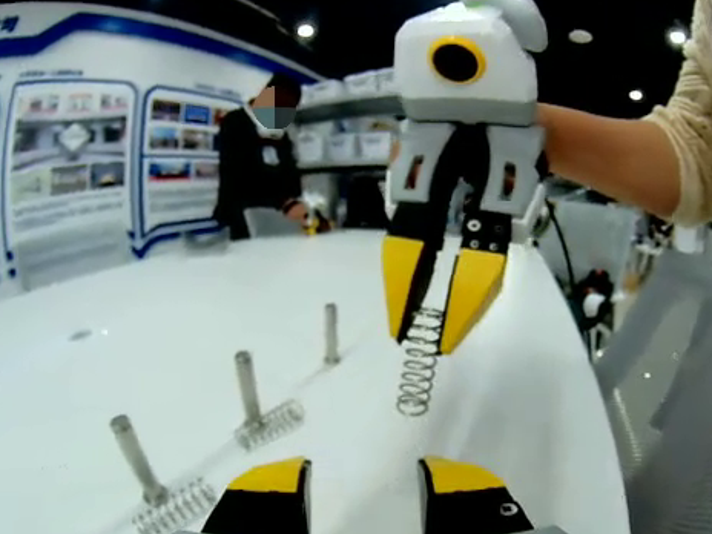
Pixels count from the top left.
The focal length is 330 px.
Input: How far off is the surface at [240, 401] from whoever took this picture?
A: 23 centimetres
B: 37 centimetres
Output: A
Input: delta depth the surface at [570, 390] vs the surface at [168, 511]?
A: 7 centimetres
B: 12 centimetres
Output: B
Input: The surface at [537, 396] vs the surface at [505, 151], which is nearer the lens?
A: the surface at [505, 151]
B: the surface at [537, 396]
Output: A
Input: distance from the surface at [570, 390] to the surface at [582, 303]?
A: 78 centimetres
B: 156 centimetres
Output: A
